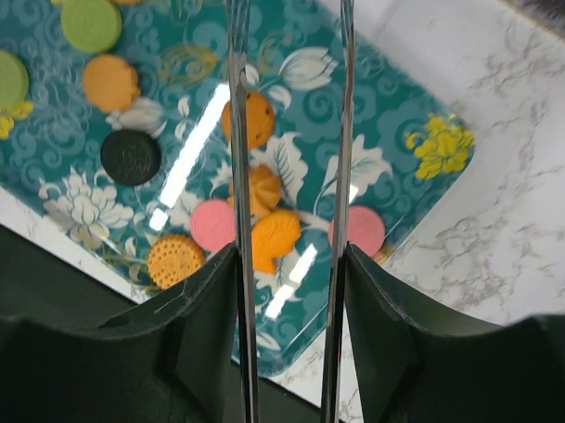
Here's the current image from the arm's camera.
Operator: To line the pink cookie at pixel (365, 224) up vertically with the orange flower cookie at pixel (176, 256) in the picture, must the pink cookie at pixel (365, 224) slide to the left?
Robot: Yes.
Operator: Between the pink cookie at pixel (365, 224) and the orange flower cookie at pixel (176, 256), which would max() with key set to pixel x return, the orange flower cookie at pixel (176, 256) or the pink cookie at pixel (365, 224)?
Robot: The pink cookie.
